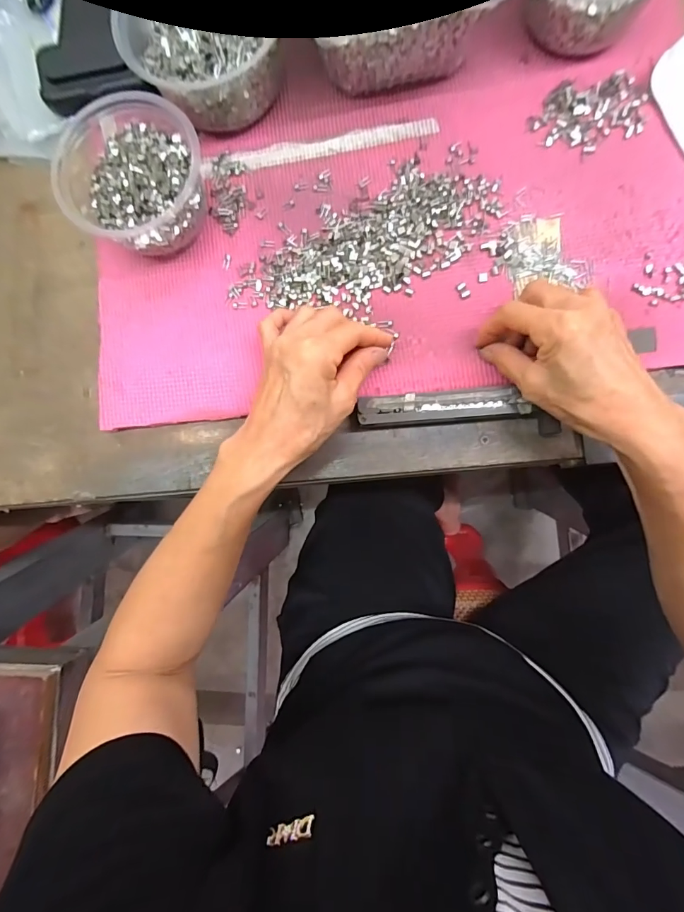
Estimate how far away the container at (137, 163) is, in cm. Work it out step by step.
Edges: (142, 91), (142, 255)
Real size ~ 13.6 cm
Size in the image = 255 - 91 = 164 px
Focal length ~ 410 px
Distance from the camera = focal length * real size / size in the image = 410 * 13.6 / 164 = 34.0 cm
